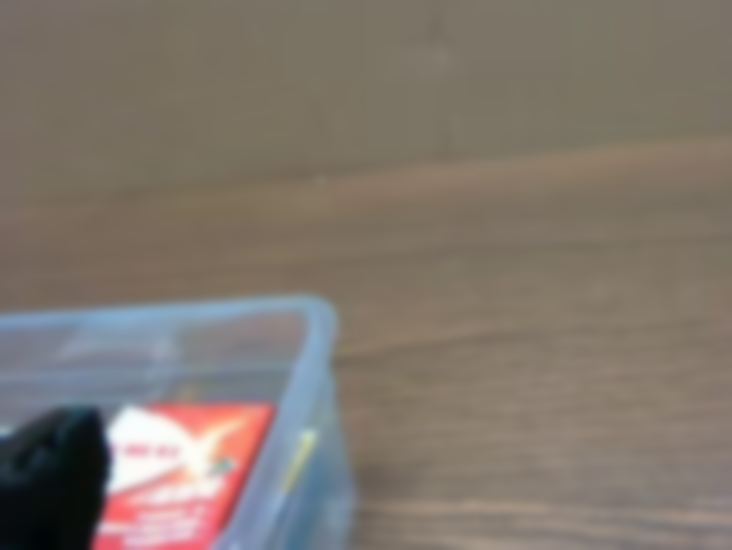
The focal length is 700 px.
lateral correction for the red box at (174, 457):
left: 9.9 centimeters
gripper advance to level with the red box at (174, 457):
12.8 centimeters
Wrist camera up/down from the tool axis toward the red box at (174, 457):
down
